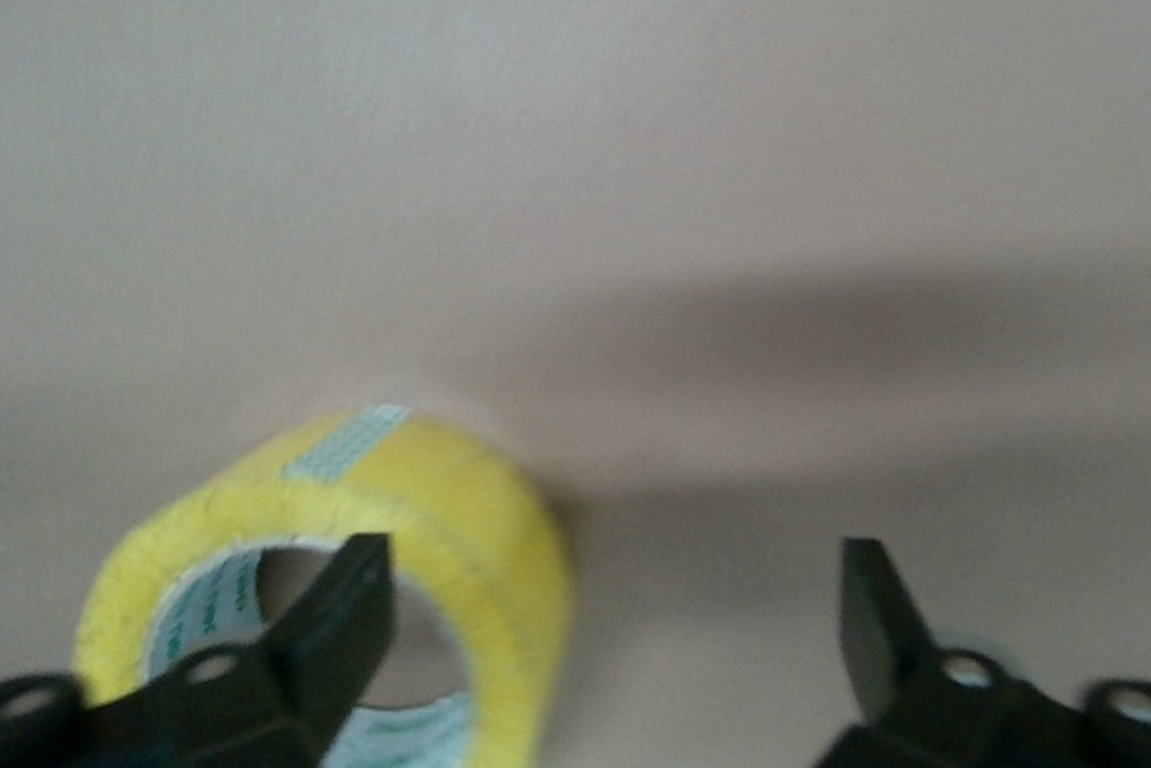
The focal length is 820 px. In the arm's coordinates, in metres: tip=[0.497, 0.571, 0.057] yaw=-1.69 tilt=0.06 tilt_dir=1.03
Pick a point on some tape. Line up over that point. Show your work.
Tape: at (478, 548)
Spot straight below the gripper: (652, 453)
Gap right in the picture ≈ -0.037 m
Gap up in the picture ≈ -0.008 m
Picture right, in the arm's axes = (cos(yaw), sin(yaw)) = (cos(-1.69), sin(-1.69)) = (-0.119, -0.993)
Picture up, in the arm's axes = (-sin(yaw), cos(yaw)) = (0.993, -0.119)
Move = gap right · picture right + gap up · picture up = -0.037 · (-0.119, -0.993) + (-0.008) · (0.993, -0.119) = (-0.004, 0.038) m
Goal = tip + move = (0.497, 0.571) + (-0.004, 0.038) = (0.493, 0.609) m
Distance to move = √((-0.004)² + 0.038²) = 0.038 m
Already lined up (within 0.02 m)? 0.038 ≥ 0.02, so no
